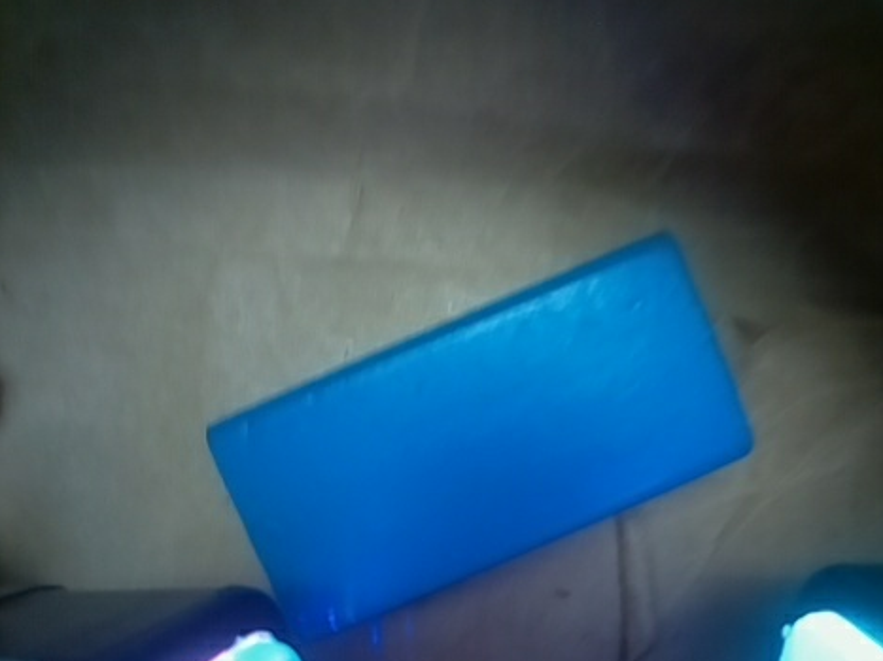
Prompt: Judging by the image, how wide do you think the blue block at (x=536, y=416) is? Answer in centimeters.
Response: 2.8 centimeters

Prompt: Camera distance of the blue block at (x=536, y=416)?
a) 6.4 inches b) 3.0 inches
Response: b

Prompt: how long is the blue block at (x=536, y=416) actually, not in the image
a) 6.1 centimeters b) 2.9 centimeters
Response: a

